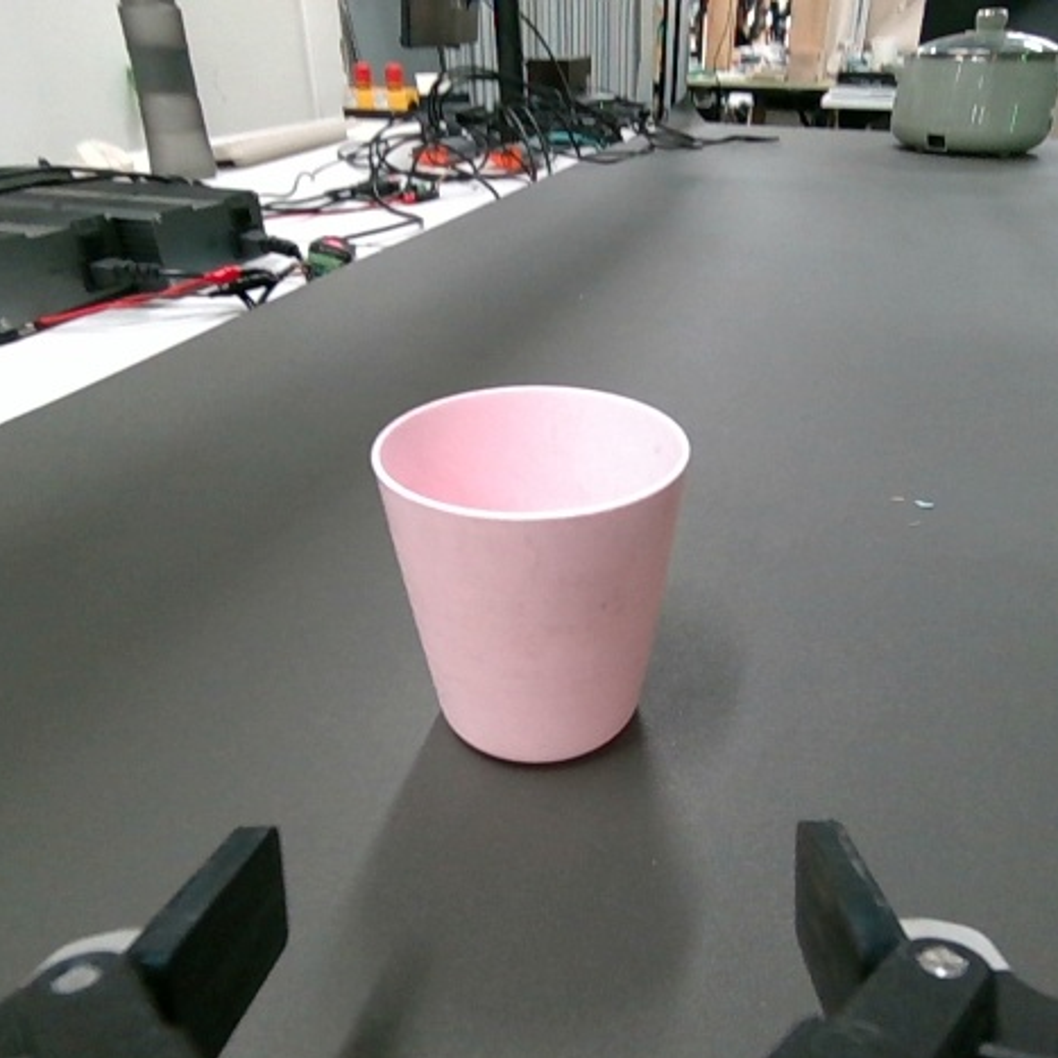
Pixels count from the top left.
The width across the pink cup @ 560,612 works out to 2.5 inches.
